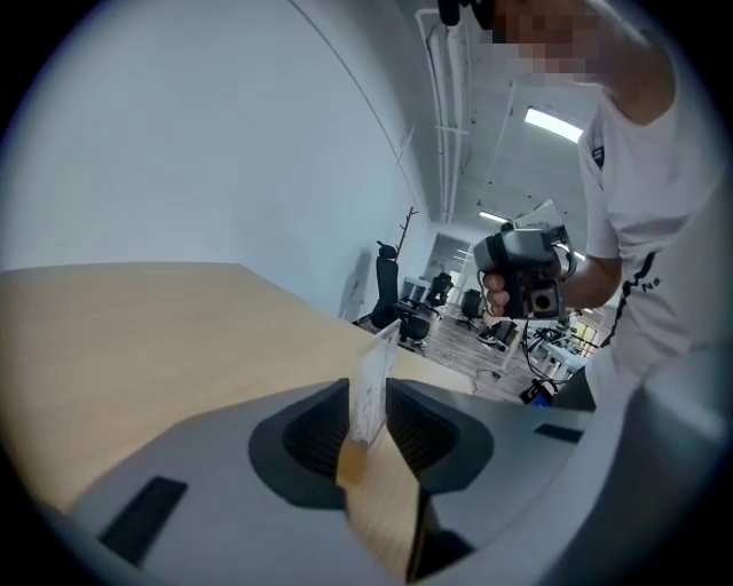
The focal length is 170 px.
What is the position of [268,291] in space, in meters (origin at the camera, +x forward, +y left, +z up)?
(0.528, 0.322, 0.008)

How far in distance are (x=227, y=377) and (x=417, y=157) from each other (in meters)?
2.885

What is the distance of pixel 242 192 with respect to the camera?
1.927ft

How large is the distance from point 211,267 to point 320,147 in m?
0.864

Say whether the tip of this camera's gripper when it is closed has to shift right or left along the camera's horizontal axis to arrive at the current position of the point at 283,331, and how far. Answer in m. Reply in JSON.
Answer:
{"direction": "left", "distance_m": 0.189}

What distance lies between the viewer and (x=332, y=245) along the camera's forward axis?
4.254 feet

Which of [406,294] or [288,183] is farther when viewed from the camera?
[406,294]

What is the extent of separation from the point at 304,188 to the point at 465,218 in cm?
426.5

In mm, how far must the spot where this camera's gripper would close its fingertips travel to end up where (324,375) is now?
203

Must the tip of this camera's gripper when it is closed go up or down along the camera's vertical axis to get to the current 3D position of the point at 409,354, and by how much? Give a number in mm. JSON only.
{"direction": "down", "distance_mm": 97}

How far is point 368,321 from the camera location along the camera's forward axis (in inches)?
100.00

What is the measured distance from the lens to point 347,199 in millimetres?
1230

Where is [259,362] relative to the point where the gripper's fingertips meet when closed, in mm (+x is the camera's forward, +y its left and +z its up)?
(137, 183, -60)

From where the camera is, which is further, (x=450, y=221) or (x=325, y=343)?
(x=450, y=221)

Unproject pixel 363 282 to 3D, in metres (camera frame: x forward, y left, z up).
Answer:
(2.042, 0.028, 0.137)

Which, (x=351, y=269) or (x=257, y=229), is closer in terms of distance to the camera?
(x=257, y=229)

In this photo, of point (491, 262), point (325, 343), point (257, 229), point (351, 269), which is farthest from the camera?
point (351, 269)

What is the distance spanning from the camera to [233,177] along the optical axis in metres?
0.523

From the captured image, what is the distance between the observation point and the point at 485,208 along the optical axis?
3477mm

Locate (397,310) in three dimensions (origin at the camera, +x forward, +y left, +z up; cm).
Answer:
(147.8, -27.7, -14.9)

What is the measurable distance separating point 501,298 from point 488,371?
271.5 cm

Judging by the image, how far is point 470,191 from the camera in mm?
3485

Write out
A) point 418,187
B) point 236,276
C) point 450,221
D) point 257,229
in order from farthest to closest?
point 450,221 → point 418,187 → point 257,229 → point 236,276

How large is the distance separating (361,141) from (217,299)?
4.607ft

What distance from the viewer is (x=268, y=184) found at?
0.675 m

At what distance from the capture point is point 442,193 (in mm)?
2954

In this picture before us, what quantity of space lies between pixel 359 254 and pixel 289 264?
0.842m
